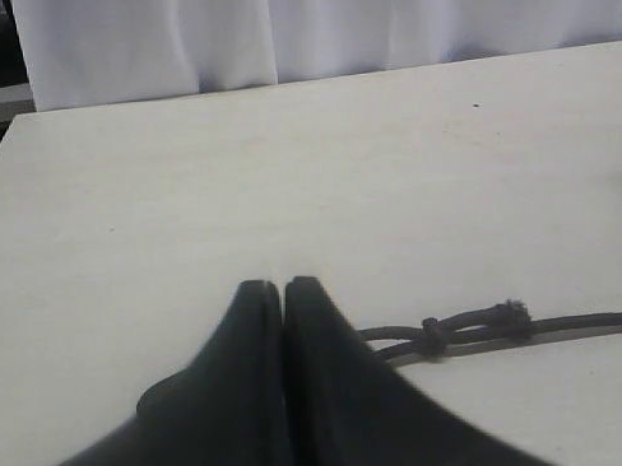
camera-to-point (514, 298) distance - 16 inches
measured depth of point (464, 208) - 19 inches
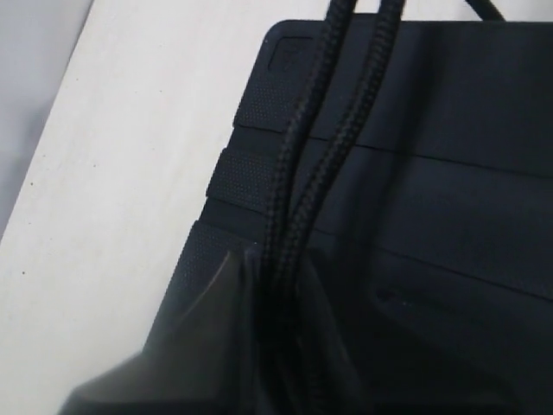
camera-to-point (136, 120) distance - 13 inches
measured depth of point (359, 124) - 5 inches
